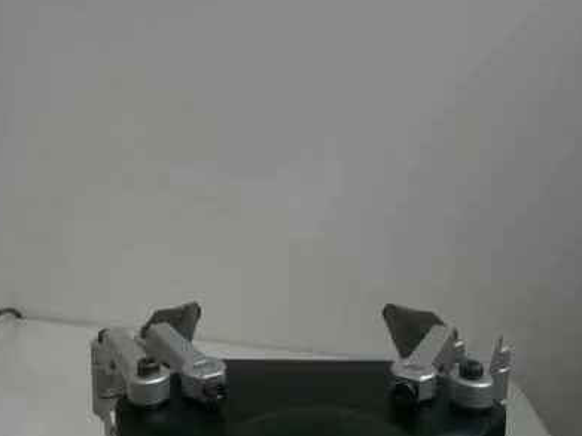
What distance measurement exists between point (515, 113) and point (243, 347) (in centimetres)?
43.3

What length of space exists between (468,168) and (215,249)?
0.322 m

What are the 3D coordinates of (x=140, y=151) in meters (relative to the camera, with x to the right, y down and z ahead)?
(-0.193, -0.086, 0.611)

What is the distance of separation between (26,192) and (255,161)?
0.323m

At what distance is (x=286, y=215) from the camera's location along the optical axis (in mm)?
604

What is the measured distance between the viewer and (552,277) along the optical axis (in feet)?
1.926

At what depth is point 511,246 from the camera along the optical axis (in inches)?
22.96

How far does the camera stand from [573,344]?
60.4cm

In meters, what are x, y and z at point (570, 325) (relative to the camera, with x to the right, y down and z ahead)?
(0.333, 0.127, 0.599)

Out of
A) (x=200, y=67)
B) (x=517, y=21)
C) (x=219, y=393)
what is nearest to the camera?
(x=219, y=393)

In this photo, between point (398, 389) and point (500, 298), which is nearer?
point (398, 389)

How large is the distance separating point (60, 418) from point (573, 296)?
0.584m

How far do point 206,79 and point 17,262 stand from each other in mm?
375

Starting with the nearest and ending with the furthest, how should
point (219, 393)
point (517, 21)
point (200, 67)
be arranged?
point (219, 393) → point (517, 21) → point (200, 67)

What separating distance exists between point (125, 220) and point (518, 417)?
1.685 ft

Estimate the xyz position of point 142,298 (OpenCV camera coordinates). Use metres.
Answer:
(-0.202, 0.108, 0.654)

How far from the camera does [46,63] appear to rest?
1.985 ft

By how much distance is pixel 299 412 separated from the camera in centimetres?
14.1

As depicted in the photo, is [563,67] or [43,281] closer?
[563,67]

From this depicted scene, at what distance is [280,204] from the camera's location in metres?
0.602

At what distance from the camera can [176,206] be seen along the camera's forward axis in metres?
0.619

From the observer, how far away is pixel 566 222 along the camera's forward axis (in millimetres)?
570
